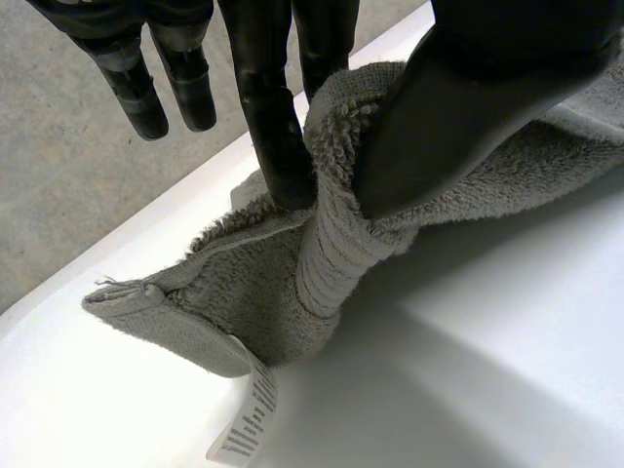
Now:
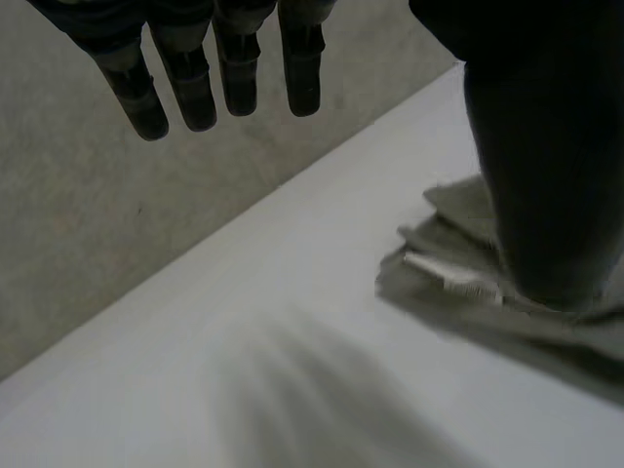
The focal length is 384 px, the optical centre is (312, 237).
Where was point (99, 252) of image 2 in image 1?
[95, 181]
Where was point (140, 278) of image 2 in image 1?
[136, 207]
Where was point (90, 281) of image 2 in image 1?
[88, 209]
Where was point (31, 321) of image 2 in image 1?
[37, 246]
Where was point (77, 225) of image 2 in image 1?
[71, 155]
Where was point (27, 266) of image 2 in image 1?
[28, 194]
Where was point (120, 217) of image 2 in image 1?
[111, 148]
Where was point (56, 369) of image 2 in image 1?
[62, 284]
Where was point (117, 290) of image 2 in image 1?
[114, 218]
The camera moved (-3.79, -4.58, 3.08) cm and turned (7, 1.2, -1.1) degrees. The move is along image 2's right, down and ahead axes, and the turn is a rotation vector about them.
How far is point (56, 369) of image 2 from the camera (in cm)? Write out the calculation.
Match in image 1: (62, 284)
Lens distortion: small
With the camera's turn undone = (62, 284) rotated by (-7, -1.2, 1.1) degrees = (43, 328)
Parallax in y = 328 - 369 = -41 px
Pixels from centre = 328 - 237 = 91 px
Depth = (focal length · move down - pixels from centre · move ahead) / parallax = (384 · (-4.58) - 91 · 3.08) / (-41) = (-1758.72 - 280.28) / (-41) = -2039 / (-41) = 49.7 cm
